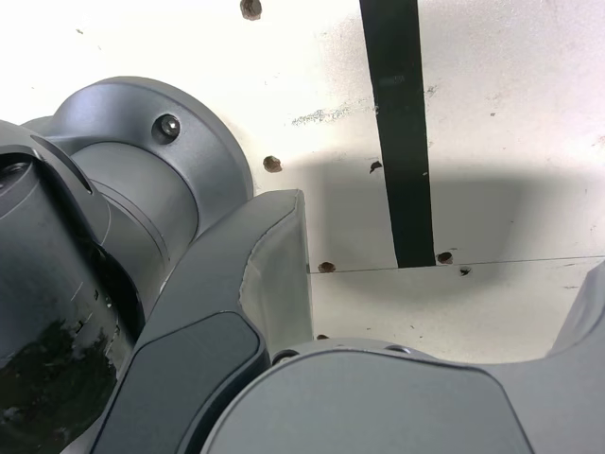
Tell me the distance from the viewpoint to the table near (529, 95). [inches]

About 5.6in.

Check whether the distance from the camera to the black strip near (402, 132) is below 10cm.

No.

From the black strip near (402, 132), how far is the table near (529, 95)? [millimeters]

I get 50mm.

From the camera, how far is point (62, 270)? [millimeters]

About 102mm from the camera.

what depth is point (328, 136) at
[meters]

0.167m from the camera.

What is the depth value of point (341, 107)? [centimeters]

Looks like 15.8cm.

